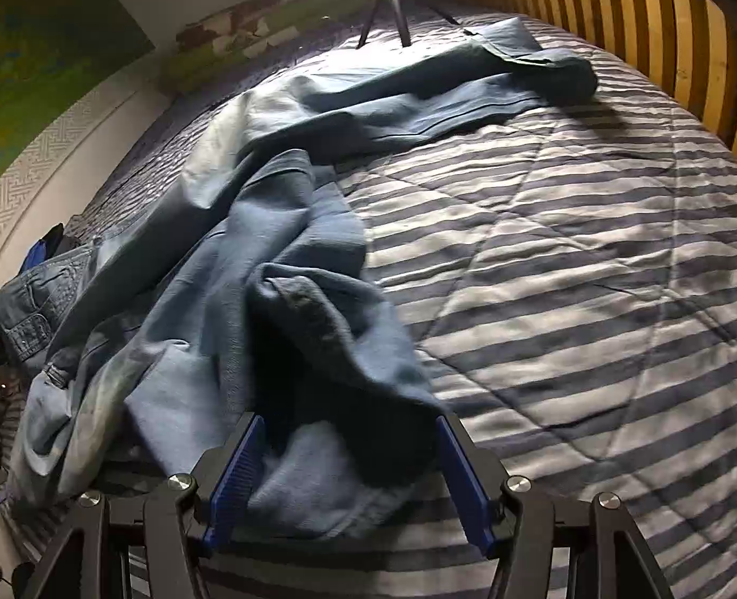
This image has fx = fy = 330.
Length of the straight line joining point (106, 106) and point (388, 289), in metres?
1.449 metres

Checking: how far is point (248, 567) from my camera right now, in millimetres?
116 millimetres

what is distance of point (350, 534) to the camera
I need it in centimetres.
10.5 centimetres

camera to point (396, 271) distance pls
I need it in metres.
0.181 metres

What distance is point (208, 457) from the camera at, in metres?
0.081 metres

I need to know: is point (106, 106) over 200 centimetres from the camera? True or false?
false

